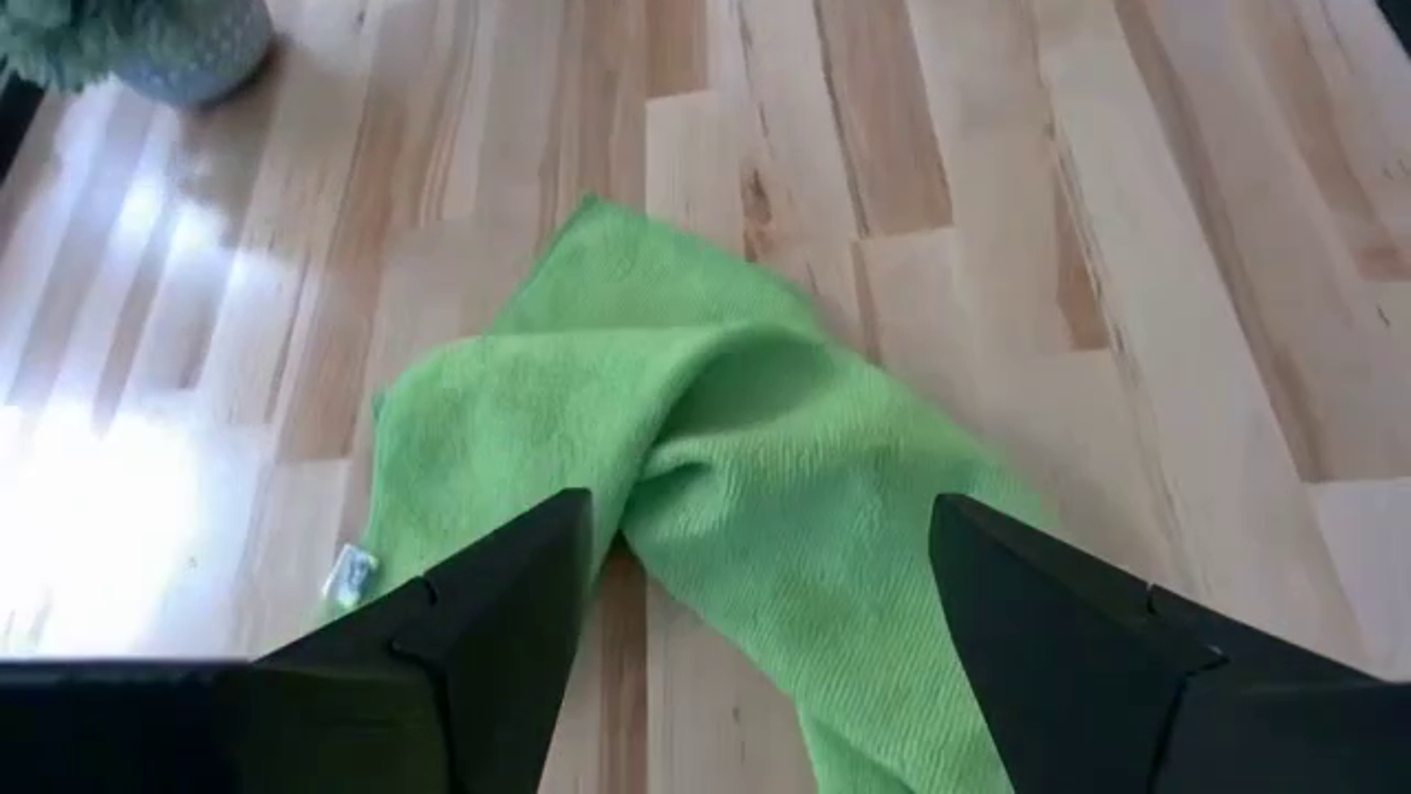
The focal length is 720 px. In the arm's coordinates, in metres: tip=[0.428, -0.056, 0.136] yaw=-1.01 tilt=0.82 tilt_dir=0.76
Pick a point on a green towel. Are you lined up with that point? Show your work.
Green towel: pixel (658, 387)
Going straight down, the gripper lands at: (831, 643)
Error right in the picture ≈ -0.051 m
Error up in the picture ≈ 0.080 m
Picture right, in the arm's axes = (cos(yaw), sin(yaw)) = (cos(-1.01), sin(-1.01)) = (0.532, -0.847)
Picture up, in the arm's axes = (-sin(yaw), cos(yaw)) = (0.847, 0.532)
Move = error right × picture right + error up × picture up = -0.051 × (0.532, -0.847) + 0.080 × (0.847, 0.532) = (0.041, 0.086) m
Target = tip + move = (0.428, -0.056) + (0.041, 0.086) = (0.469, 0.030) m
Distance to move = √(0.041² + 0.086²) = 0.095 m
Lined up (within 0.02 m)? 0.095 ≥ 0.02, so no
